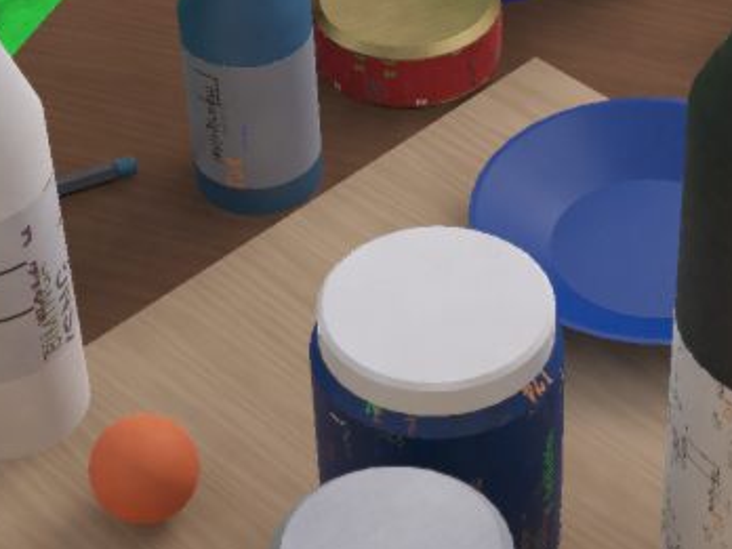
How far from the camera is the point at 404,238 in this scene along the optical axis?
0.787 m

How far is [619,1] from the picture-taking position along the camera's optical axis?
3.545 ft

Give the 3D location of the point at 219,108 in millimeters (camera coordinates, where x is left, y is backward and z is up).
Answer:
(59, -942, 67)

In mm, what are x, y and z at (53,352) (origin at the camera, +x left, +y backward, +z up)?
(114, -858, -28)

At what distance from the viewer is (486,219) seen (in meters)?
0.940

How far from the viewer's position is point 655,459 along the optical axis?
0.866 m

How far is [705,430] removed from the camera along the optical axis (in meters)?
0.695

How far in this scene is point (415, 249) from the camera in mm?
783

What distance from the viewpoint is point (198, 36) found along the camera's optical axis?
922 millimetres

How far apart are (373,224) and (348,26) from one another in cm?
9.9

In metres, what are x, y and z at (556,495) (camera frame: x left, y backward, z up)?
(-0.066, -0.804, -0.076)

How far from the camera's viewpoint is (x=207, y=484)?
866 mm

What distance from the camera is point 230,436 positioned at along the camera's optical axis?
34.80 inches
